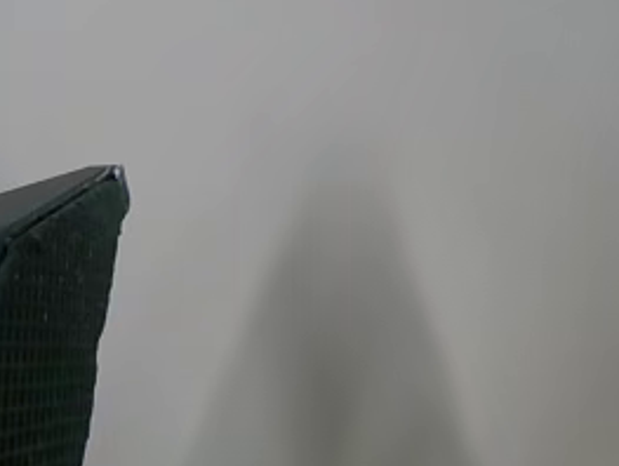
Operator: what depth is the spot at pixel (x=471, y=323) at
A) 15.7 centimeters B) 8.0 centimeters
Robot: A
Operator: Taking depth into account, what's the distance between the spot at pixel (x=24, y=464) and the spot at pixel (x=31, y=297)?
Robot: 1.3 centimeters
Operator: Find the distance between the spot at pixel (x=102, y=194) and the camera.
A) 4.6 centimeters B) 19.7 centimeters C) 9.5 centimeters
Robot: C
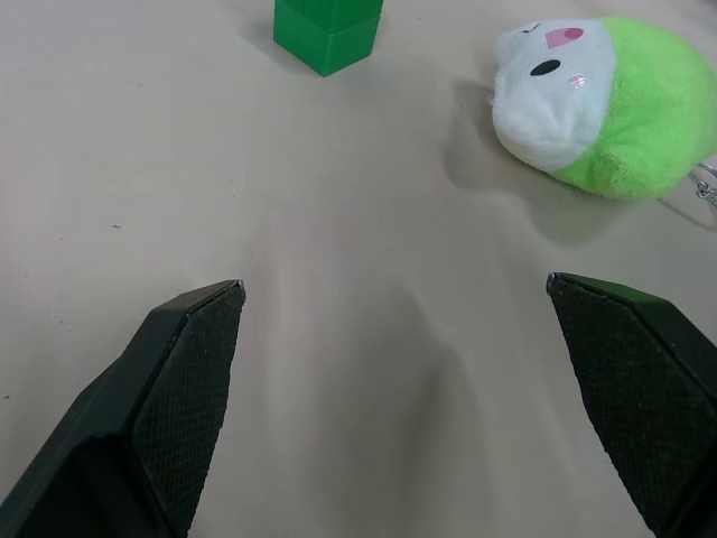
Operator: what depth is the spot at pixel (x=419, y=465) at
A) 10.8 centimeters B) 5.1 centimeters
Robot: A
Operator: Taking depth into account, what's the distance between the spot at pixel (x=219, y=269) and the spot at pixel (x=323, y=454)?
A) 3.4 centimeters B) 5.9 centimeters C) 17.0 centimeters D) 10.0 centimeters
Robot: B
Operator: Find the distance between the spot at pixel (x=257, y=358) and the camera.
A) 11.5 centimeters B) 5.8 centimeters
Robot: A
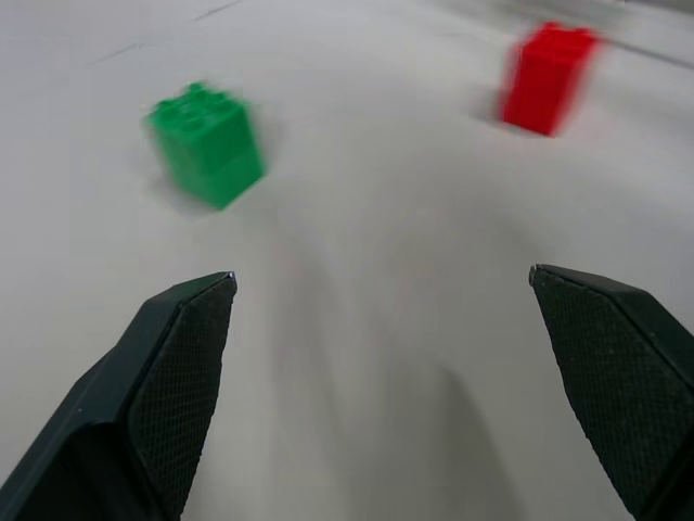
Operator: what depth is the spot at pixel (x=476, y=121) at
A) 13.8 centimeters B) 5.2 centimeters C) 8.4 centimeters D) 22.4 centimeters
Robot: D
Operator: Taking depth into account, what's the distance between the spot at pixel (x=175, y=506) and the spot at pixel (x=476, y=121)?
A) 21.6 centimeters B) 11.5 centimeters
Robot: A
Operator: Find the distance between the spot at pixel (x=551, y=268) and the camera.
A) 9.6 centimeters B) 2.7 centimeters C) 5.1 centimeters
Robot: A
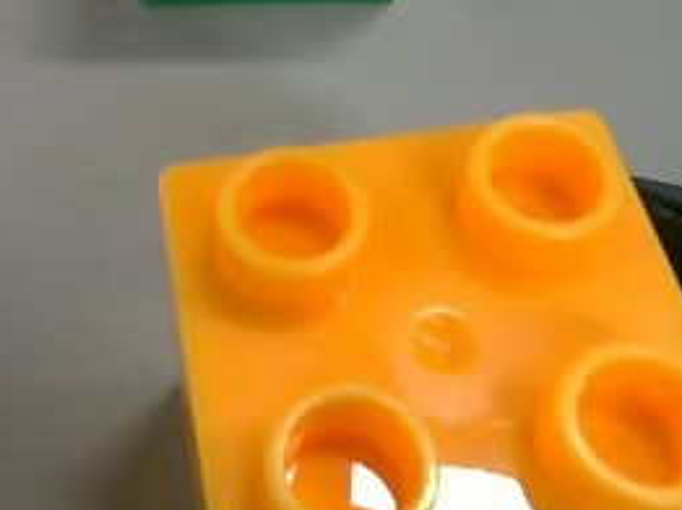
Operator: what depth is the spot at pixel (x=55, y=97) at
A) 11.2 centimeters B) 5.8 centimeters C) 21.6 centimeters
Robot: A
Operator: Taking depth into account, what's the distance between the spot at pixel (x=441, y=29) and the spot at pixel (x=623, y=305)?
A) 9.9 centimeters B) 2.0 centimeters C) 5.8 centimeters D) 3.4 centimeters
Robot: C
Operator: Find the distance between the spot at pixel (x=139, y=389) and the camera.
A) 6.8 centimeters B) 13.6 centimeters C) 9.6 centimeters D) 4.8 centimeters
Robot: C
